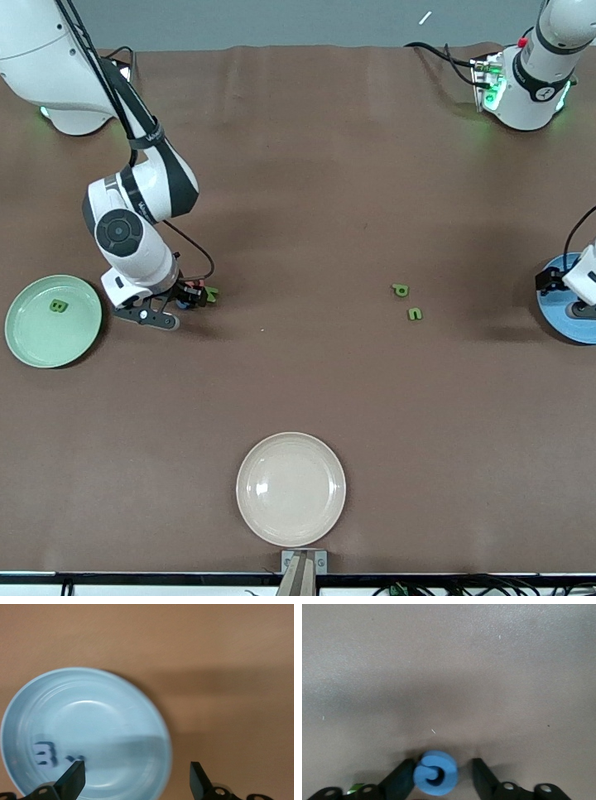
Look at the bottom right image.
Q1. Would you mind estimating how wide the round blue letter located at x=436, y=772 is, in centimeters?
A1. Around 3.2 cm across.

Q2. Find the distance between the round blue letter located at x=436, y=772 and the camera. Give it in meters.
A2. Maybe 0.143 m.

